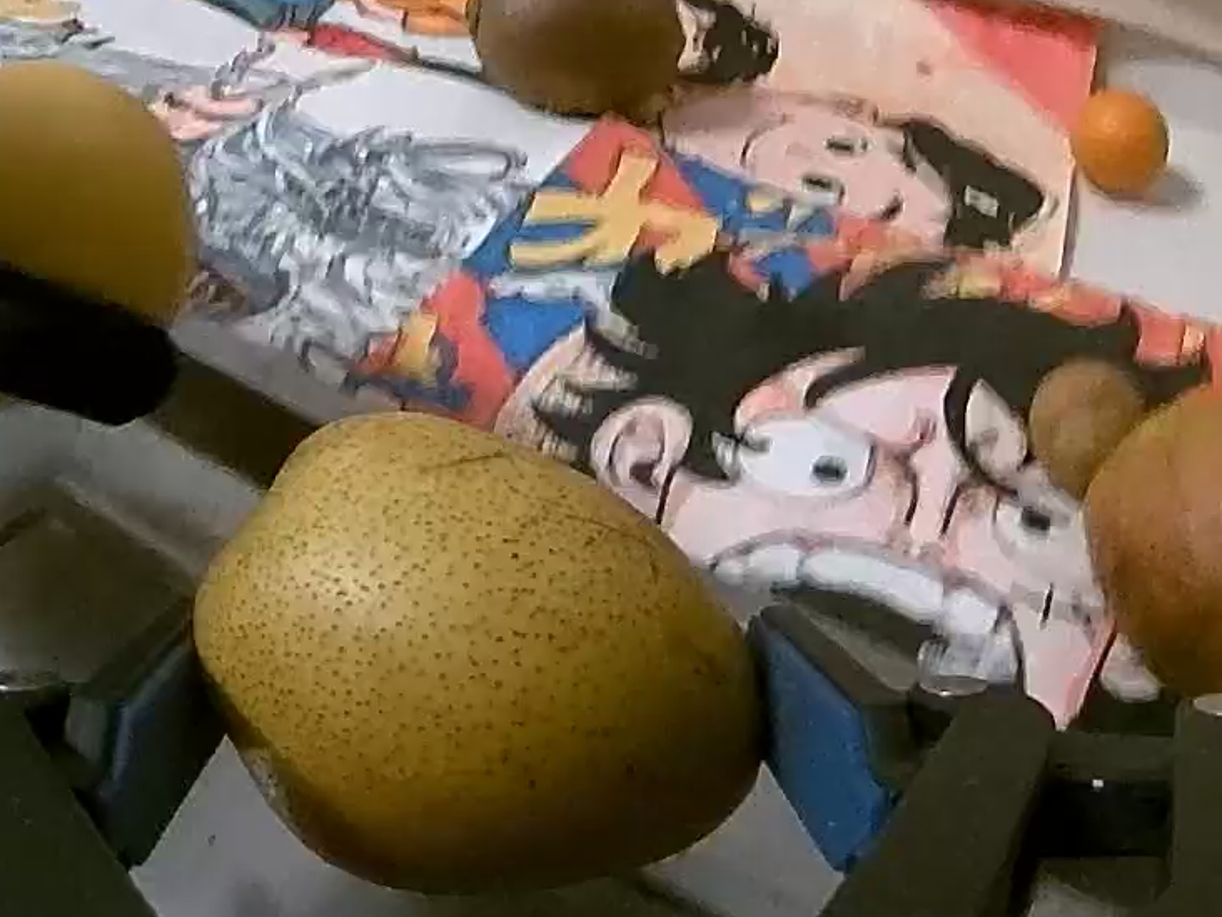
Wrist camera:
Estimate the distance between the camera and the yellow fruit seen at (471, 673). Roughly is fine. 11 centimeters
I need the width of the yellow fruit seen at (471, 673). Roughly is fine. 6 centimeters
